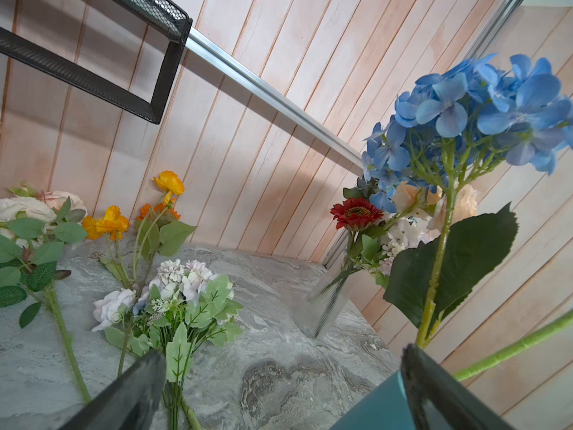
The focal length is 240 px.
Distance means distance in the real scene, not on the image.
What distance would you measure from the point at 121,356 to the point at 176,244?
24.6 cm

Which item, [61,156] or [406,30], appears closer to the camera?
[61,156]

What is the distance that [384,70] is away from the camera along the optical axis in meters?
0.668

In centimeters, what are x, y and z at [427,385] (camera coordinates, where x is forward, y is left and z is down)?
(7.6, -4.5, 5.1)

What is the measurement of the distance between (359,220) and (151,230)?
0.402m

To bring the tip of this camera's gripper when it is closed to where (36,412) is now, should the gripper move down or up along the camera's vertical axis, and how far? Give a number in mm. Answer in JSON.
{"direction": "down", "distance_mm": 131}

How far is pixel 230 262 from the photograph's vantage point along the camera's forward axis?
610 mm

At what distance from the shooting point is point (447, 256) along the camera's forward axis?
0.245 meters

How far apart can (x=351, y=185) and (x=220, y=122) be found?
0.491 m

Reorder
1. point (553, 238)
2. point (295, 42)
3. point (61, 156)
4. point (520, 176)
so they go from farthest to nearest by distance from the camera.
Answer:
point (520, 176) > point (553, 238) > point (295, 42) > point (61, 156)

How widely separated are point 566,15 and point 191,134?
0.974 metres

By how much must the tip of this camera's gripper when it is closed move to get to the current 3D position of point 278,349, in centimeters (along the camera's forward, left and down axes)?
(37.2, 1.3, 19.2)

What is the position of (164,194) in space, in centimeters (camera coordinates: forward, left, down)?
(53.2, 27.2, -4.3)

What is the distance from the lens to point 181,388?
11.90 inches

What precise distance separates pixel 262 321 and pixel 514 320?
0.607 metres

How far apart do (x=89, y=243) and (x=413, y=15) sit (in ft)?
2.866

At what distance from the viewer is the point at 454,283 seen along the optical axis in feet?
0.738

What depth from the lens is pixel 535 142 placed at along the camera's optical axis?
0.653ft

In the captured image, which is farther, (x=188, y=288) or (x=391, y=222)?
(x=391, y=222)

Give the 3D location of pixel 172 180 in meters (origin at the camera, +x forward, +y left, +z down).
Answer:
(0.487, 0.232, -0.064)

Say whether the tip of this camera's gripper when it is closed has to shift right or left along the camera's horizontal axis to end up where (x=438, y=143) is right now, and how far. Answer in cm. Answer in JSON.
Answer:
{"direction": "right", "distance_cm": 14.1}

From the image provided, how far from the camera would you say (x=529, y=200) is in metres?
0.616

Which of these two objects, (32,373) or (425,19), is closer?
(32,373)

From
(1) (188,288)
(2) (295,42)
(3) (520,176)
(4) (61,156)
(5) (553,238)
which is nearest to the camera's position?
(1) (188,288)

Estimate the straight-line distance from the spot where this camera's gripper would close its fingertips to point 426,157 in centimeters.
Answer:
23.8

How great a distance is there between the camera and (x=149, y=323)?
32.1 centimetres

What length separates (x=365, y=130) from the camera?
2.448 feet
